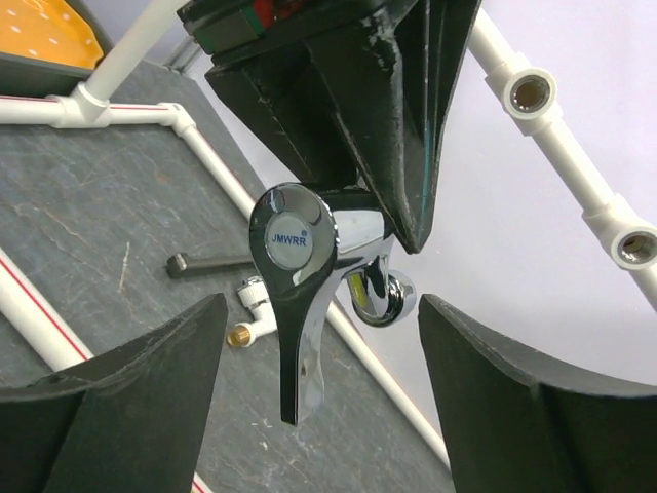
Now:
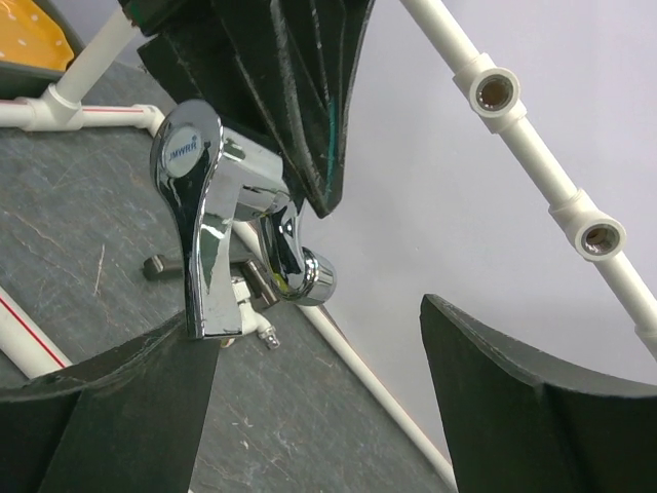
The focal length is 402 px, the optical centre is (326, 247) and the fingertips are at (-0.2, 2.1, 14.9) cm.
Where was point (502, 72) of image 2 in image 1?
[539, 72]
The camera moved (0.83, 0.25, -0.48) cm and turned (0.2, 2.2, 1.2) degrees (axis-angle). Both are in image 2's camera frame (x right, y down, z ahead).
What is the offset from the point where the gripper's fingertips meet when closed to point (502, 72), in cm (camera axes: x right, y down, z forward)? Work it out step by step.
Match in image 1: (539, 72)
Lens distortion: small
Without the rotation = (539, 72) rotated by (-0.2, -2.2, -1.2) degrees = (516, 73)
Shift in x = 516 - 502 = 14 px
Pixels from centre = 516 - 326 = 190 px
Depth = (focal length * move right - pixels from centre * move ahead) / shift = (402 * 0.83 - 190 * (-0.48)) / 14 = (333.66 - (-91.2)) / 14 = 424.86 / 14 = 30.3 cm
Right of the camera ~ 13.4 cm
Down from the camera ~ -13.4 cm
From the fingertips = (right, down, depth) - fingertips = (13.4, -13.4, 30.3) - (-0.2, 2.1, 14.9) = (13.6, -15.5, 15.4) cm
Between the fingers? no
